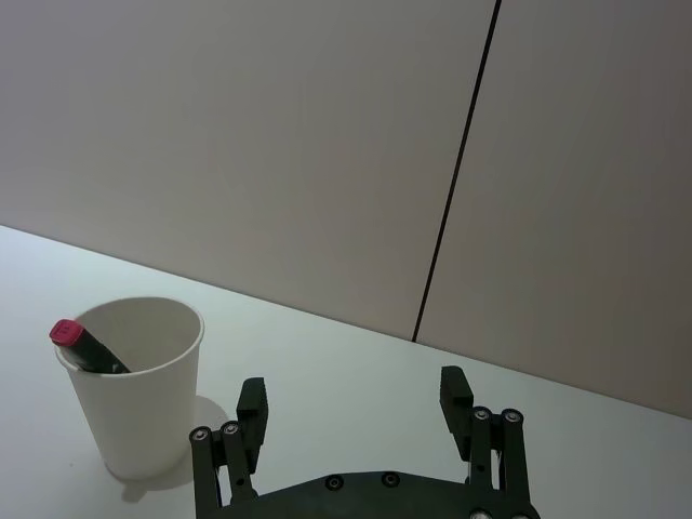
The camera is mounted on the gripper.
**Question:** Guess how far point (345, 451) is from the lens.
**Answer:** 430 millimeters.

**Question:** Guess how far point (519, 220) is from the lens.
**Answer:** Depth: 491 millimeters.

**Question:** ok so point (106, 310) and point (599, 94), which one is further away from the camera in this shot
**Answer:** That would be point (599, 94).

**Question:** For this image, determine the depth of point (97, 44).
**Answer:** Approximately 521 millimeters.

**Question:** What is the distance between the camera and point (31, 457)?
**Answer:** I'd estimate 372 millimeters.

